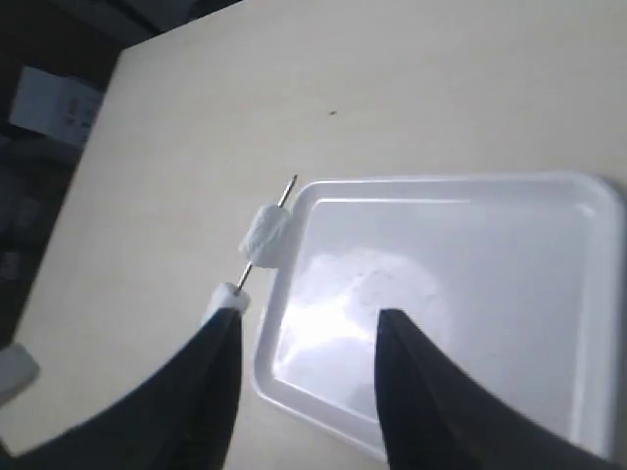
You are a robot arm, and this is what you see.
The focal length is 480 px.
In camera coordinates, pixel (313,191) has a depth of forty-four centimetres.
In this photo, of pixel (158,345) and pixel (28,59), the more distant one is pixel (28,59).
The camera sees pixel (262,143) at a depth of fifty-four centimetres.
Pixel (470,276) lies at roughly thirty-one centimetres from the camera.
